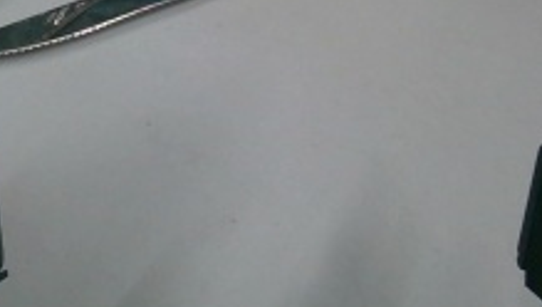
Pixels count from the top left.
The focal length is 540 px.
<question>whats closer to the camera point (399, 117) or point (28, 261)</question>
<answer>point (28, 261)</answer>
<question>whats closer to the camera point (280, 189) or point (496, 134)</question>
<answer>point (280, 189)</answer>
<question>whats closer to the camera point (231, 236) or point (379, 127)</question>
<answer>point (231, 236)</answer>
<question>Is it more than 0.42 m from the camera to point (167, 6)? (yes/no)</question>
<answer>no</answer>
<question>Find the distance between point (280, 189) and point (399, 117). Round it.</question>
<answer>0.05 m</answer>
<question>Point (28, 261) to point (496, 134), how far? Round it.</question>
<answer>0.15 m</answer>
